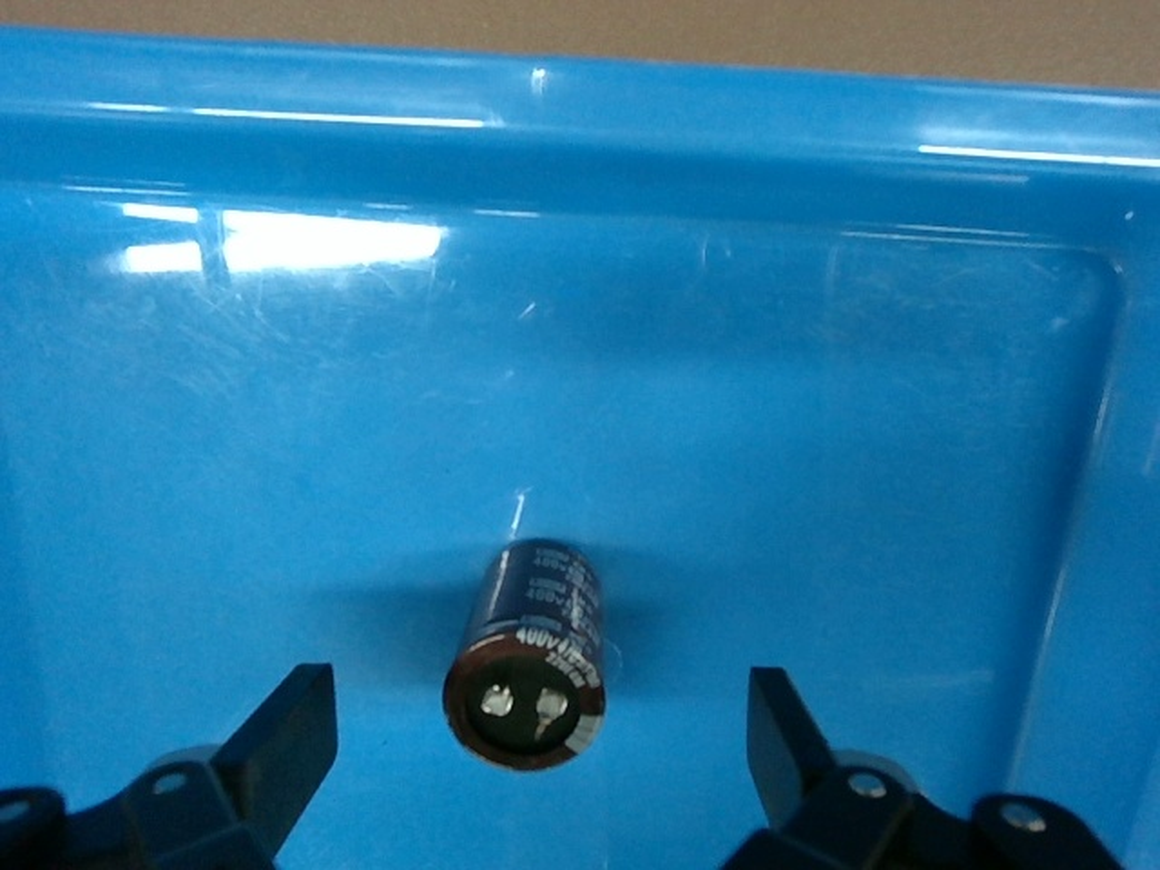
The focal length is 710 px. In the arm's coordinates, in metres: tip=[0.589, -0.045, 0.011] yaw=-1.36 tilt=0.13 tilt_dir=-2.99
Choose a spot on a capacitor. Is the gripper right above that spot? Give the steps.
Capacitor: at (530, 657)
Going straight down, the gripper lands at: (546, 669)
Error right in the picture ≈ 0.001 m
Error up in the picture ≈ 0.030 m
Picture right, in the arm's axes = (cos(yaw), sin(yaw)) = (cos(-1.36), sin(-1.36)) = (0.209, -0.978)
Picture up, in the arm's axes = (-sin(yaw), cos(yaw)) = (0.978, 0.209)
Move = error right * picture right + error up * picture up = 0.001 * (0.209, -0.978) + 0.030 * (0.978, 0.209) = (0.030, 0.005) m
Target = tip + move = (0.589, -0.045) + (0.030, 0.005) = (0.619, -0.040) m
Length of the move = sqrt(0.030^2 + 0.005^2) = 0.030 m
Lined up (within 0.02 m)? 0.030 >= 0.02, so no
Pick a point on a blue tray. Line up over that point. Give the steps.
Blue tray: at (870, 363)
Going straight down, the gripper lands at: (546, 669)
Error right in the picture ≈ 0.078 m
Error up in the picture ≈ 0.077 m
Picture right, in the arm's axes = (cos(yaw), sin(yaw)) = (cos(-1.36), sin(-1.36)) = (0.209, -0.978)
Picture up, in the arm's axes = (-sin(yaw), cos(yaw)) = (0.978, 0.209)
Move = error right * picture right + error up * picture up = 0.078 * (0.209, -0.978) + 0.077 * (0.978, 0.209) = (0.092, -0.060) m
Target = tip + move = (0.589, -0.045) + (0.092, -0.060) = (0.681, -0.105) m
Length of the move = sqrt(0.092^2 + (-0.060)^2) = 0.110 m
Lined up before the move (within 0.02 m)? 0.110 >= 0.02, so no
